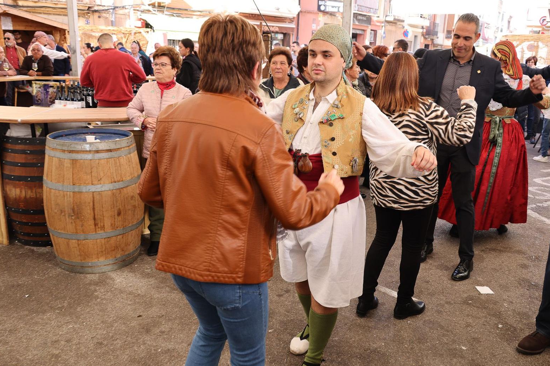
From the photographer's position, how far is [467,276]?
3799mm

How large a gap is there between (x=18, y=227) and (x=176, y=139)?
328 cm

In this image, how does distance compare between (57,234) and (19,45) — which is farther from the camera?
(19,45)

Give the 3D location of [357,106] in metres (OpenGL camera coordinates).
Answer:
(0.40, 0.37, -2.25)

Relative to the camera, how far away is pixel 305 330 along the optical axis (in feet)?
9.19

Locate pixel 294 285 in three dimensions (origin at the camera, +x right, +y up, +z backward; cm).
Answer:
(15, -79, -362)

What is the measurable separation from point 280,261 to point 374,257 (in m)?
0.88

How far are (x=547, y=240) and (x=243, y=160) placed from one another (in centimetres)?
438

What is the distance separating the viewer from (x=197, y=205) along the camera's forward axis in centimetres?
158

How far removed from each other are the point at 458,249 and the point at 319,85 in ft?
8.86

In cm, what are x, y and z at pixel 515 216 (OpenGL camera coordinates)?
(242, -34, -461)

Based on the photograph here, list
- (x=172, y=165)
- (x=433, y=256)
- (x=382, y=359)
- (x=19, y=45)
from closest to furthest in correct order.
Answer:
(x=172, y=165) → (x=382, y=359) → (x=433, y=256) → (x=19, y=45)

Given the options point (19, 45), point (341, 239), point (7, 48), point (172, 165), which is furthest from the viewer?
point (19, 45)

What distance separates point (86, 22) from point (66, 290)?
17.5 metres

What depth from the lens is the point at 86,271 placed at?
381 centimetres

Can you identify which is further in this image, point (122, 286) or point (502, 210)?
point (502, 210)

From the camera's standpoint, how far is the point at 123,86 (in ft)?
19.1

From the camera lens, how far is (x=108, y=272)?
3.83 m

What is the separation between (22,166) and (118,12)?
17.1 meters

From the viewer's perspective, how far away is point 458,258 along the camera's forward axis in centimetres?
422

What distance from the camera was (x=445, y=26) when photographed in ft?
148

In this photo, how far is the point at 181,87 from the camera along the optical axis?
4.22 meters

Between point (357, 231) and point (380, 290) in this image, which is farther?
point (380, 290)
